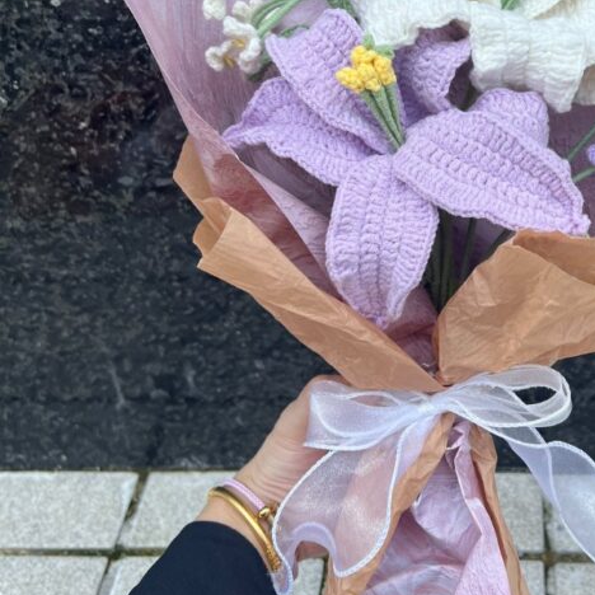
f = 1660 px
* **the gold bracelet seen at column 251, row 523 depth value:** 101 cm
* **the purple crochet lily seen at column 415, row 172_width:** 18 cm
